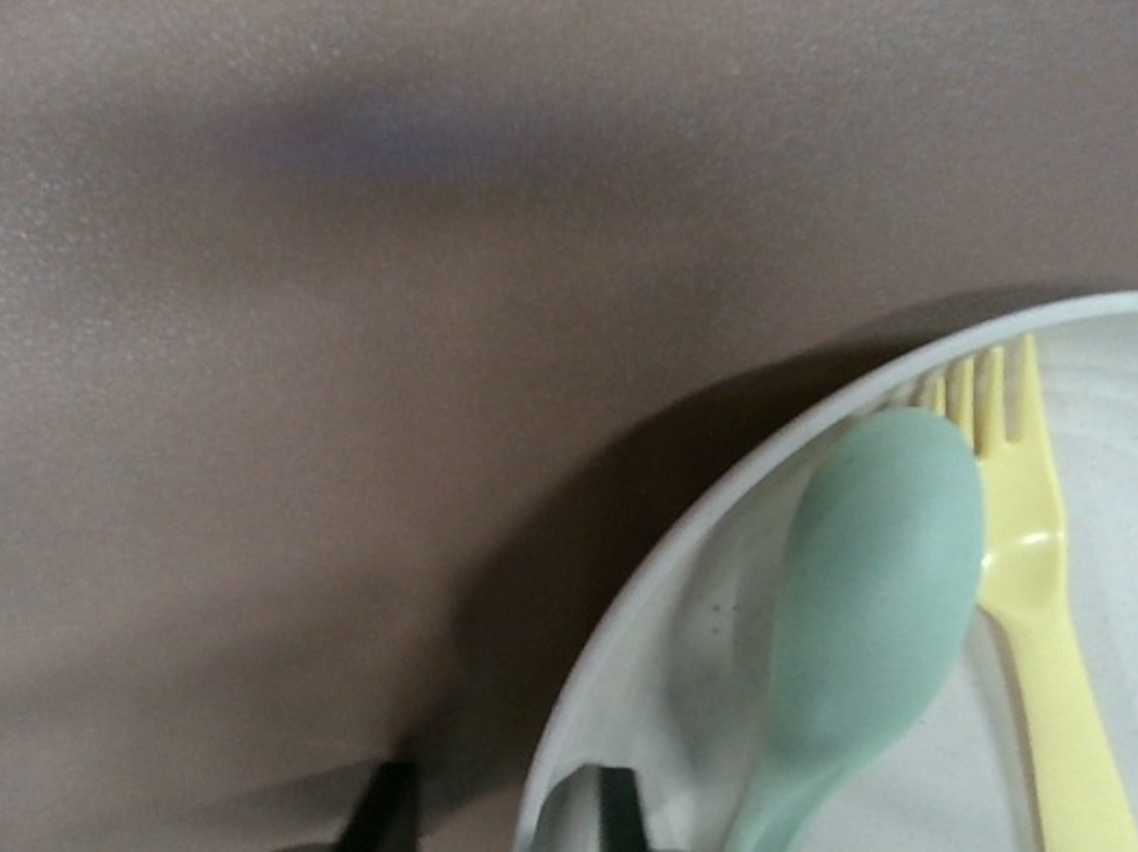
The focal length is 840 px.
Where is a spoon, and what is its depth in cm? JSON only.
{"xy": [885, 539], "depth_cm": 13.4}
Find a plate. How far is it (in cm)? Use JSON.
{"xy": [929, 837], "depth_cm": 19.2}
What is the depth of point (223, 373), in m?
0.13
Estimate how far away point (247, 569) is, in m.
0.14
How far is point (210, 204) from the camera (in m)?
0.12
